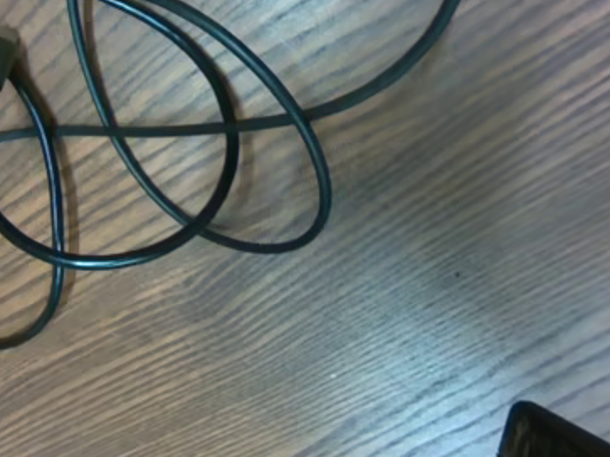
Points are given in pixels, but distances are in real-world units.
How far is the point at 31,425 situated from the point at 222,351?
113mm

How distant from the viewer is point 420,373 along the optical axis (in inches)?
9.11

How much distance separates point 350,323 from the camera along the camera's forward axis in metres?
0.23

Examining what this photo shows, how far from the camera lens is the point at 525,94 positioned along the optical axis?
0.643ft

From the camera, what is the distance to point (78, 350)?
0.24 m

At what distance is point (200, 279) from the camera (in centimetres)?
22.7

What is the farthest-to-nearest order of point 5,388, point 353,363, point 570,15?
point 5,388, point 353,363, point 570,15

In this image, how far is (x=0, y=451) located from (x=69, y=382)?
0.07 m

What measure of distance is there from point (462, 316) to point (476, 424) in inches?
1.96

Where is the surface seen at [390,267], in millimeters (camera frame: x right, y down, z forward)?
(33, 15, 219)

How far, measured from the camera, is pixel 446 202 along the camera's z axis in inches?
8.24

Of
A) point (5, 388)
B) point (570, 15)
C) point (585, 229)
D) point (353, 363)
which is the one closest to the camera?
point (570, 15)

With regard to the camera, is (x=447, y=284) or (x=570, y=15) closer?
(x=570, y=15)

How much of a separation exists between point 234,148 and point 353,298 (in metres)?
0.08

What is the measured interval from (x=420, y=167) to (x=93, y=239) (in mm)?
137

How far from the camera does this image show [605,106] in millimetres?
195

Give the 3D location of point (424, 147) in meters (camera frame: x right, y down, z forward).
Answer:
(0.042, -0.030, 0.204)

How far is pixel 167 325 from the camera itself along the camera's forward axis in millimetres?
235

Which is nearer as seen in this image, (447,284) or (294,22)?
(294,22)

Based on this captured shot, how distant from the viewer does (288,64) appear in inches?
7.82

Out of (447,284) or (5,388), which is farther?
(5,388)

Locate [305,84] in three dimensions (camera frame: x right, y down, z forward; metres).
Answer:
(0.000, -0.052, 0.201)

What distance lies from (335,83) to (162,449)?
18.6 centimetres
